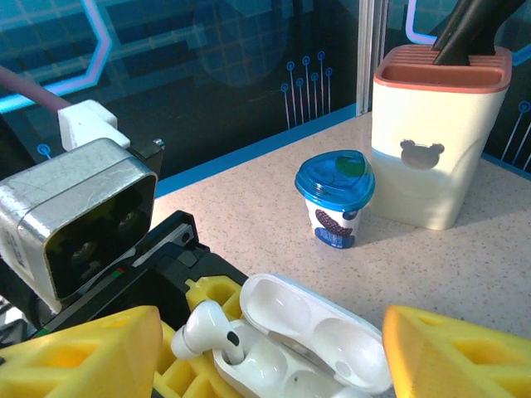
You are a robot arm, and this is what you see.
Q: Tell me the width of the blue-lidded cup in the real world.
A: 9 cm
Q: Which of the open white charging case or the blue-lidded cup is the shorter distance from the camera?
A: The open white charging case
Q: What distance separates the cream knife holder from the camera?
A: 36 cm
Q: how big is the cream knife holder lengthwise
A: 21 cm
